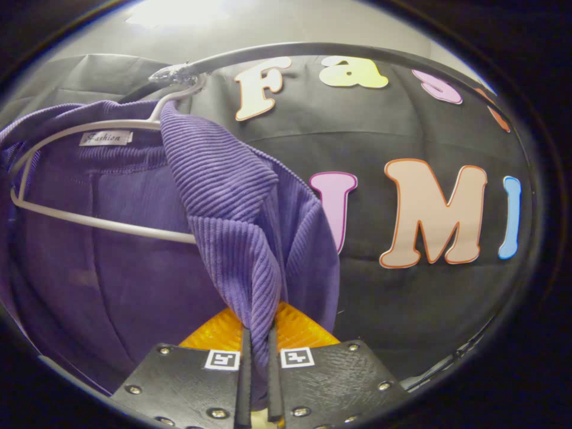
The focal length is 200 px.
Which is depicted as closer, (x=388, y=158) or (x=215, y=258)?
(x=215, y=258)

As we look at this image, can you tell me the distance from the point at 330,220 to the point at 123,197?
45.6cm

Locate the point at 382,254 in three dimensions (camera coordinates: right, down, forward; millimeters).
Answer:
(249, 110, 430)

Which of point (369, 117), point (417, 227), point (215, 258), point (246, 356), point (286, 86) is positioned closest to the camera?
point (246, 356)

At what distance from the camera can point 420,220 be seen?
0.384 metres

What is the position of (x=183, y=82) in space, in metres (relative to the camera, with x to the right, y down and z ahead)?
(-0.091, -0.148, 0.121)

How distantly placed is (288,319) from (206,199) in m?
0.097

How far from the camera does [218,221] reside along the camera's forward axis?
0.101 m

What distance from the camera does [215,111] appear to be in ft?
2.103

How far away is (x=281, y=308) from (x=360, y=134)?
504 mm

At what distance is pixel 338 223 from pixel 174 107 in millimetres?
452

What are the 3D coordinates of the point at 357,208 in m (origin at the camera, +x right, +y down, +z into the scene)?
(0.183, -0.017, 0.461)

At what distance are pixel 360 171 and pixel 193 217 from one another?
1.475ft

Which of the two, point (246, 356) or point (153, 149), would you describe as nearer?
point (246, 356)

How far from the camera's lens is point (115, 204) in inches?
4.25

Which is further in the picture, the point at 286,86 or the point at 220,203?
the point at 286,86

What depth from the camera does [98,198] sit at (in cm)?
10.0

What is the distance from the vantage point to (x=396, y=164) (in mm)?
387

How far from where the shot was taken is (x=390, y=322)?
0.398 meters

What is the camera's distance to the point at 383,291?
0.422 metres

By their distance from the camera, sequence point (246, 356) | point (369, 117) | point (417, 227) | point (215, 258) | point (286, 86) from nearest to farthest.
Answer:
1. point (246, 356)
2. point (215, 258)
3. point (417, 227)
4. point (369, 117)
5. point (286, 86)

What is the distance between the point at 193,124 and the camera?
109 millimetres

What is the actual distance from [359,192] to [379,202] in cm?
5.8
